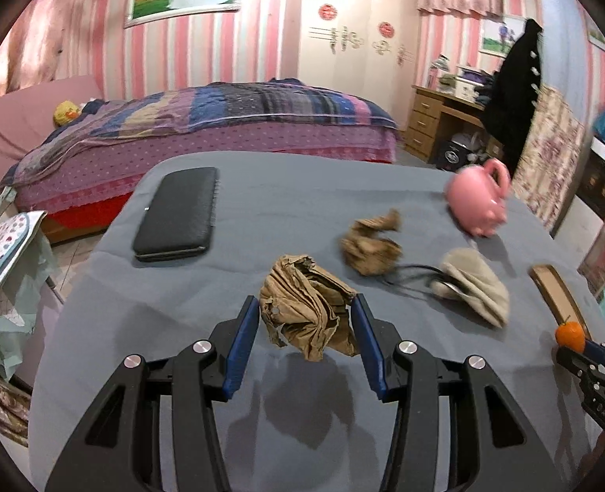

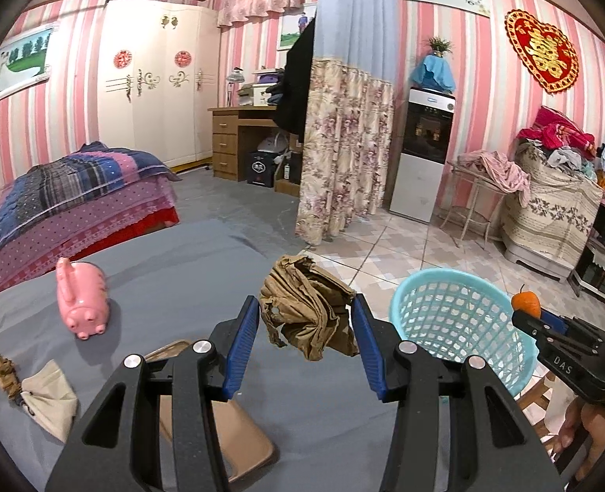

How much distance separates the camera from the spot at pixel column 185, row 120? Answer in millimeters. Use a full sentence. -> From the viewpoint of this photo, the spot at pixel column 185, row 120 is 2299 millimetres away.
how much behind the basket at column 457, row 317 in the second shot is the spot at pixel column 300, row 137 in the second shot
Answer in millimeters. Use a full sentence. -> Measured from the camera, the spot at pixel column 300, row 137 in the second shot sits behind the basket at column 457, row 317 in the second shot by 1163 millimetres.
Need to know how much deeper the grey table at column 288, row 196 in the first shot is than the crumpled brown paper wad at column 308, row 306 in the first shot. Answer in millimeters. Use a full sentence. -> The extra depth of the grey table at column 288, row 196 in the first shot over the crumpled brown paper wad at column 308, row 306 in the first shot is 167 millimetres.
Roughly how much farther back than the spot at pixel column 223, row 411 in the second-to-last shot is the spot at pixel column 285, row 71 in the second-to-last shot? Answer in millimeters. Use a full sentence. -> The extra depth of the spot at pixel column 285, row 71 in the second-to-last shot over the spot at pixel column 223, row 411 in the second-to-last shot is 2161 millimetres.
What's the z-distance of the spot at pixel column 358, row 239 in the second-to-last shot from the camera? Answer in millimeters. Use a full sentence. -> The image puts the spot at pixel column 358, row 239 in the second-to-last shot at a depth of 189 millimetres.
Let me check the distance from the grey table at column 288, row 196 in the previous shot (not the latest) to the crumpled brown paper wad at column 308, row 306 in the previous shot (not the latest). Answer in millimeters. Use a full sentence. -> Taking depth into account, the grey table at column 288, row 196 in the previous shot (not the latest) and the crumpled brown paper wad at column 308, row 306 in the previous shot (not the latest) are 188 millimetres apart.
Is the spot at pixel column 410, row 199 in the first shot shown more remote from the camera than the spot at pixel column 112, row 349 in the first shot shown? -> yes
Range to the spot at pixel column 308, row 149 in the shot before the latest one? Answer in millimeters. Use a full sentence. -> Relative to the camera, the spot at pixel column 308, row 149 in the shot before the latest one sits at a depth of 1044 millimetres.
